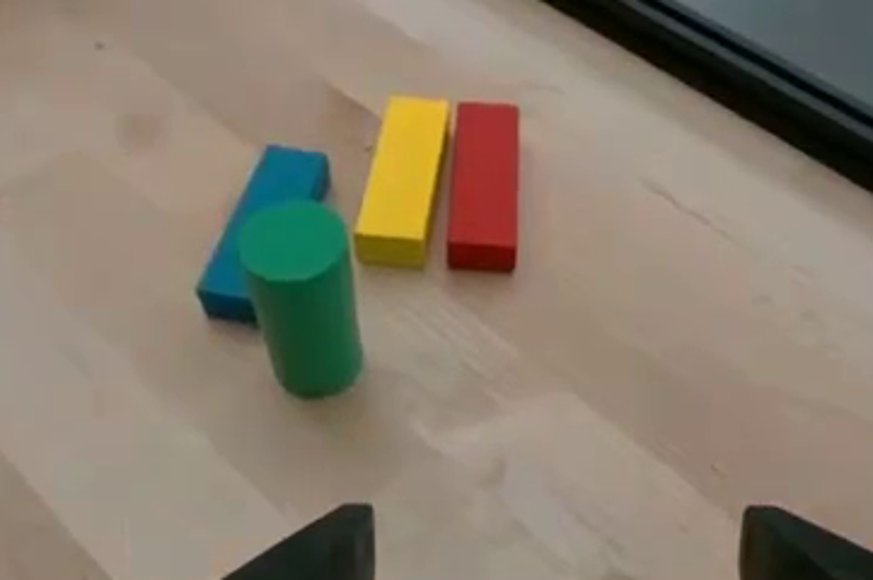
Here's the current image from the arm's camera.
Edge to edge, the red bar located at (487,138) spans 24 mm.
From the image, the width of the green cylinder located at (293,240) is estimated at 28 mm.
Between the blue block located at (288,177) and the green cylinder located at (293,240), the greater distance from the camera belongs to the blue block.
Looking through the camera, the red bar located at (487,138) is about 301 mm away.
